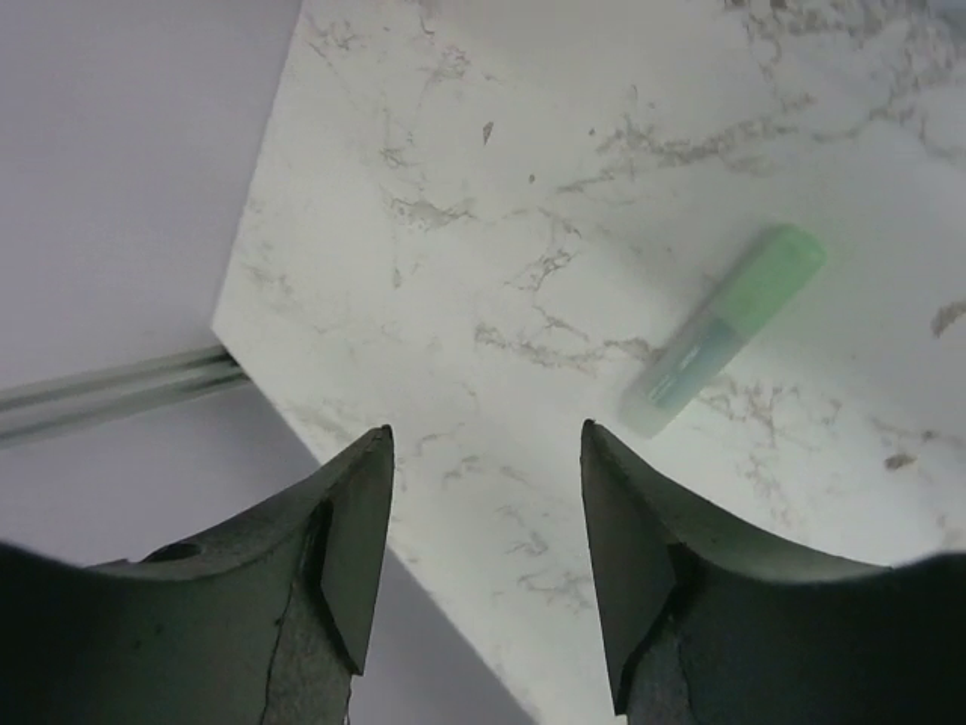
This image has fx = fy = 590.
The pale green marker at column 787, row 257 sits 0.175 m from the gripper's fingertips.
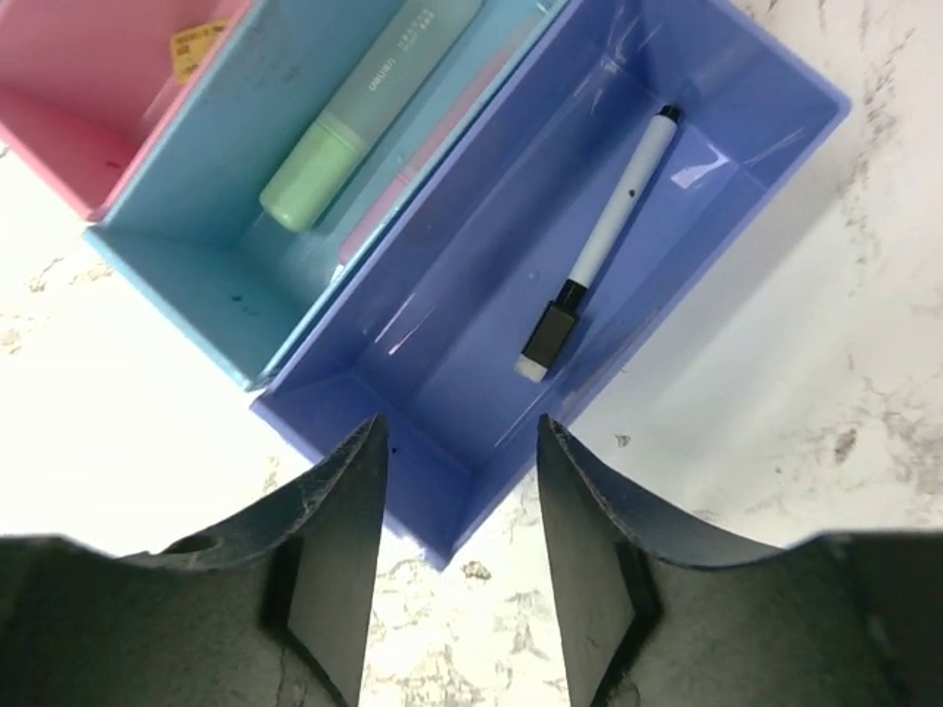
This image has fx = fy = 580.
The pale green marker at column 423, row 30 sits 0.157 m from the gripper's fingertips.
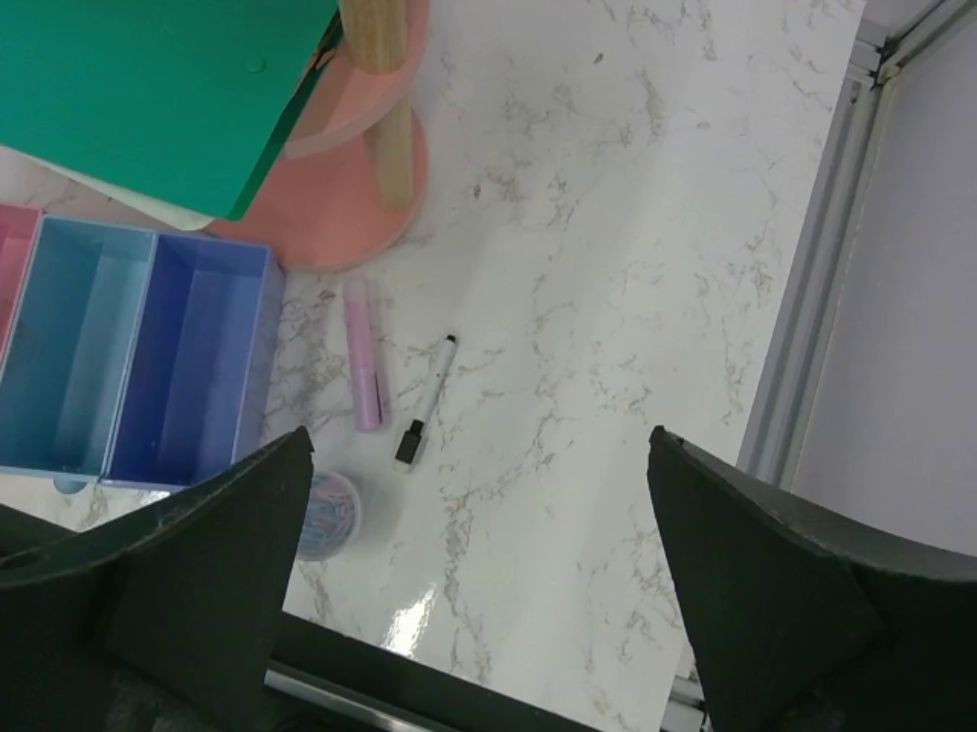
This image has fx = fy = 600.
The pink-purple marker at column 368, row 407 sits 0.302 m from the gripper's fingertips.
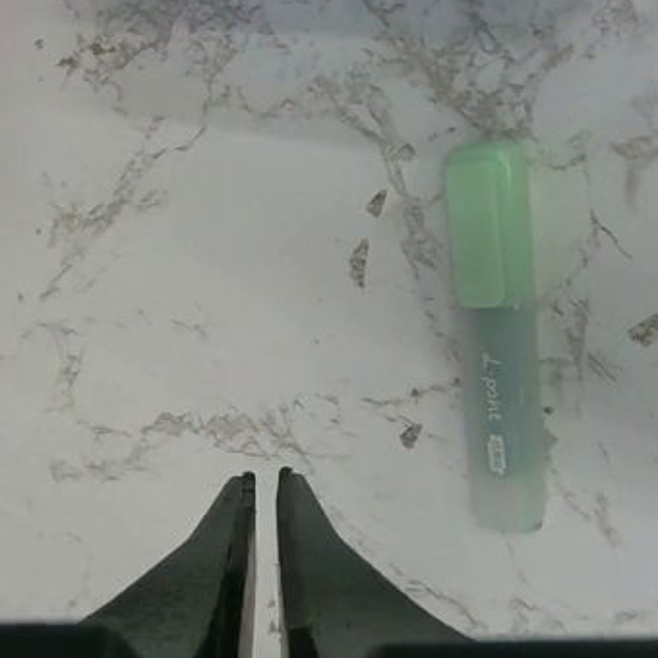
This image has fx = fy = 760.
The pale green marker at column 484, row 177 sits 0.116 m from the gripper's fingertips.
